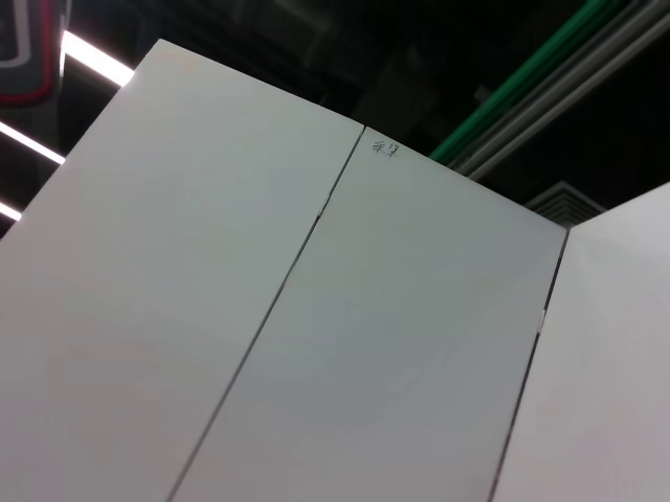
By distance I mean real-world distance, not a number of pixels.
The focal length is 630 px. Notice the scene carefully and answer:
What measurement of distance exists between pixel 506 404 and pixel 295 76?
2645mm

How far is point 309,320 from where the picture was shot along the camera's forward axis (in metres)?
0.93

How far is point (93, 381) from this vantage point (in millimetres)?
832

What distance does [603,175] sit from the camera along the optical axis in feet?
9.53

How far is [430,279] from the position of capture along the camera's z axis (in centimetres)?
100.8

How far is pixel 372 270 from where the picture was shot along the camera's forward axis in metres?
0.99

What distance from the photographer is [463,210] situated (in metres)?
1.07

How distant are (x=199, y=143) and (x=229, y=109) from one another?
8.5 cm

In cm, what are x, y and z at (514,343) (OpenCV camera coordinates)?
(27.2, 14.4, 100.5)

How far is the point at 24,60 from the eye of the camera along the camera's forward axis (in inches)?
113.92

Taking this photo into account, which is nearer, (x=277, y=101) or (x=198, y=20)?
(x=277, y=101)

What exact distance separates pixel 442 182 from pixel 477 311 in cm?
22.9

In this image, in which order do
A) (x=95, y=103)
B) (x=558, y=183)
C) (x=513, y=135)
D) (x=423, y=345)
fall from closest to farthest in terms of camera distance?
(x=423, y=345) → (x=513, y=135) → (x=558, y=183) → (x=95, y=103)

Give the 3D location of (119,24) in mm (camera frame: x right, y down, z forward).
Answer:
(-1209, -1243, 3482)

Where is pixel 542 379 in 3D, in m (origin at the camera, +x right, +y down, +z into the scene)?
(0.301, 0.190, 0.957)

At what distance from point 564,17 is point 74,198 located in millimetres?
2084

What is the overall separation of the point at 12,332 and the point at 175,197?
11.41 inches

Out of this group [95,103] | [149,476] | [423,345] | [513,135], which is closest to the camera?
[149,476]

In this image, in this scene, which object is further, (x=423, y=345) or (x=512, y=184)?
(x=512, y=184)

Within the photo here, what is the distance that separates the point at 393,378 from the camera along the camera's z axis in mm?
931

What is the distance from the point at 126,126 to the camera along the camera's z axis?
3.301 ft

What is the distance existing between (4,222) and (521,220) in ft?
13.41

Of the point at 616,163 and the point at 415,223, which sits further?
the point at 616,163
